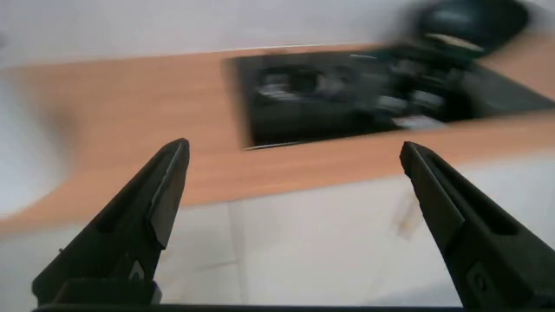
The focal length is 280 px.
From this vantage point, how far off is pixel (235, 258)?
A. 48.3 in B. 101.5 in C. 23.0 in

C

Distance between pixel (114, 100) and pixel (137, 53) please
A. 21.4 in B. 9.9 in

B

Pixel (92, 46) is less than 40 in from camera, true?
A. Yes B. No

A

When you look at this picture and think about how far things are from the camera, which would you say is nearer, pixel (114, 100) or pixel (226, 205)?
A. pixel (226, 205) B. pixel (114, 100)

A

